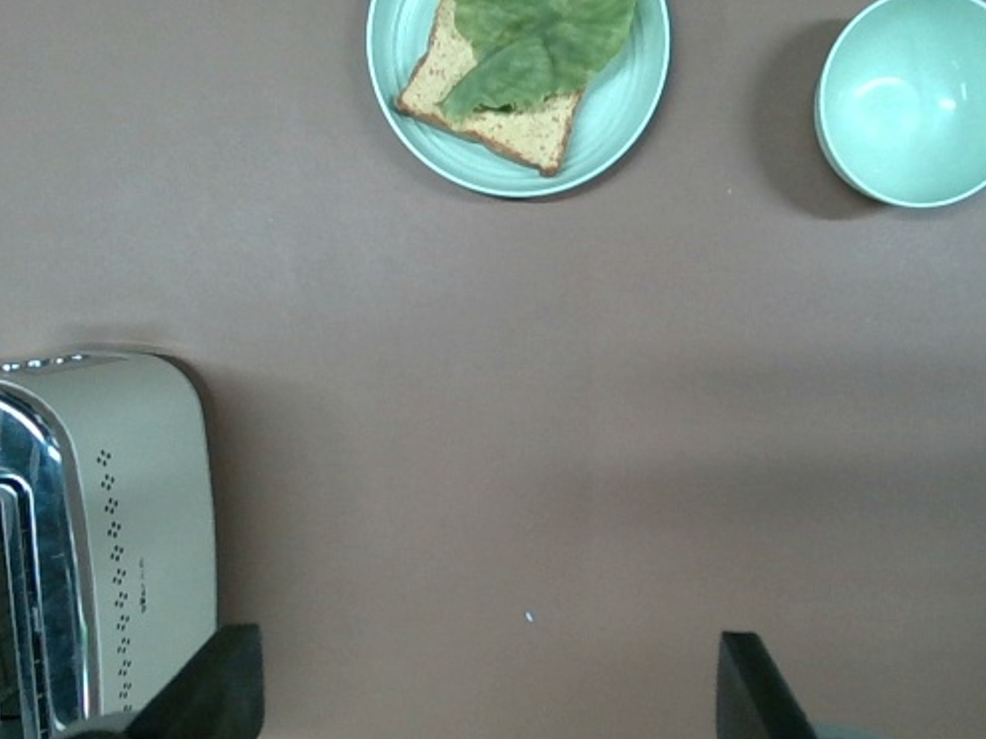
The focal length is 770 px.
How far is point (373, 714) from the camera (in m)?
0.58
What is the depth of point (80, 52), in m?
0.52
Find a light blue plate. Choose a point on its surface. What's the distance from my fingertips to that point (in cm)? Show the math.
Where the fingertips would meet: pixel (491, 672), depth ≈ 16.4 cm
Light blue plate: pixel (620, 102), depth ≈ 52.3 cm
Ahead = object depth - fingertip depth = 52.3 - 16.4 = 35.9 cm
Right of the fingertips ≈ 6.5 cm
Down from the fingertips ≈ -25.1 cm
Distance = √(ahead² + right² + down²) = √(35.9² + 6.5² + (-25.1)²) = 44.3 cm
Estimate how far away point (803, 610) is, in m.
0.57
